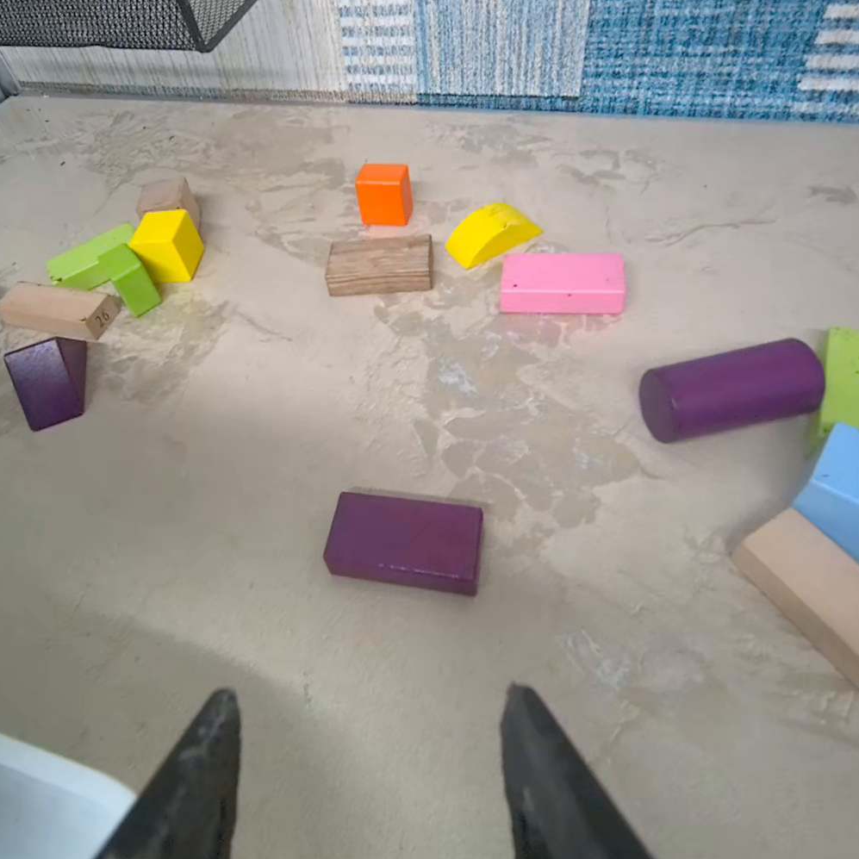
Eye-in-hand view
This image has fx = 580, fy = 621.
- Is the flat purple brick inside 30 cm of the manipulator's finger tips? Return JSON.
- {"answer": true}
